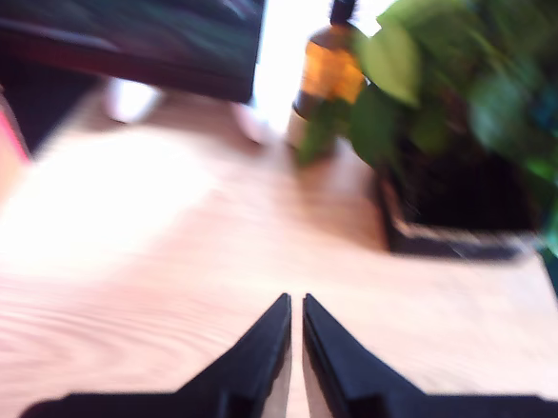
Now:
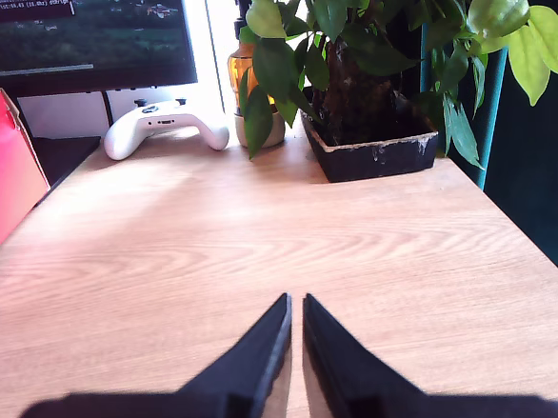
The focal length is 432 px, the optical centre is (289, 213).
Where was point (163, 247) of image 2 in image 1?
[172, 329]
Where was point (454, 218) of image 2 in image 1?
[528, 376]
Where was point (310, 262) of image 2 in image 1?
hidden
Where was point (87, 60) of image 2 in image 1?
[102, 33]
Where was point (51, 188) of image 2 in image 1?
[30, 159]
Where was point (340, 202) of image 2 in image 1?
[397, 300]
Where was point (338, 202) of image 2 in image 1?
[394, 299]
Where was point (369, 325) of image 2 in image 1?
out of view
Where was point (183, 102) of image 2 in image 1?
hidden
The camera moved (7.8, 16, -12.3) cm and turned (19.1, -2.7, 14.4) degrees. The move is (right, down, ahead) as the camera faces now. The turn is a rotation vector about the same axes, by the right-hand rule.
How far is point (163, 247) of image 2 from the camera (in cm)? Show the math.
Same point in image 1: (172, 329)
Lens distortion: small
Corrected for the turn = (172, 329) rotated by (-19.1, 2.7, -14.4) degrees = (233, 531)
Shift in y = 531 - 247 = 284 px
Pixels from centre = 531 - 213 = 318 px
Depth = (focal length * move down - pixels from centre * move ahead) / shift = (432 * 16 - 318 * (-12.3)) / 284 = (6912 - (-3911.4)) / 284 = 10823.4 / 284 = 38.1 cm
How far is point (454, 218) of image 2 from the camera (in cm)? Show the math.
Same point in image 1: (528, 376)
Lens distortion: small
Corrected for the turn = (528, 376) rotated by (-19.1, 2.7, -14.4) degrees = (665, 490)
Shift in y = 490 - 218 = 272 px
Pixels from centre = 490 - 213 = 277 px
Depth = (focal length * move down - pixels from centre * move ahead) / shift = (432 * 16 - 277 * (-12.3)) / 272 = (6912 - (-3407.1)) / 272 = 10319.1 / 272 = 37.9 cm
